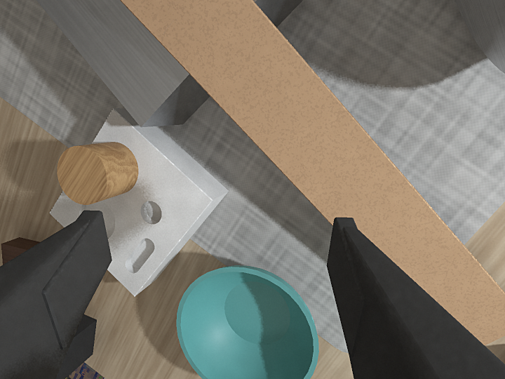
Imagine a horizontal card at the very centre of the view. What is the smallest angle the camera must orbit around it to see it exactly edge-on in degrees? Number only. 70
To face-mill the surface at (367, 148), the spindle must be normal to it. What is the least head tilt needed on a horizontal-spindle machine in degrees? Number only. 77
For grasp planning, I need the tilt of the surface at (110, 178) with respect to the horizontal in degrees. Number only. 89
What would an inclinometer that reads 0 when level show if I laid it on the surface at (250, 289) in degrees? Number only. 0
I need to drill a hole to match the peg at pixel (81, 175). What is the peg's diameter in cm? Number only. 3.2
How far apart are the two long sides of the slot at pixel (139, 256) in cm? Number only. 1.0
